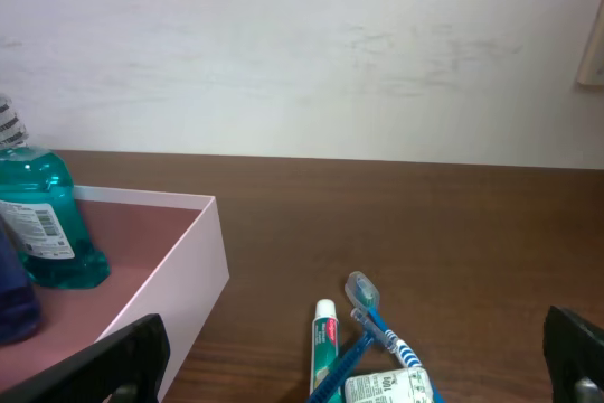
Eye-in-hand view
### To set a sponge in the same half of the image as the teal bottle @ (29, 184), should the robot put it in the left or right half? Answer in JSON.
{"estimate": "left"}

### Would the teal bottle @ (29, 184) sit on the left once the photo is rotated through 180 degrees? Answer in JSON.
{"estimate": "no"}

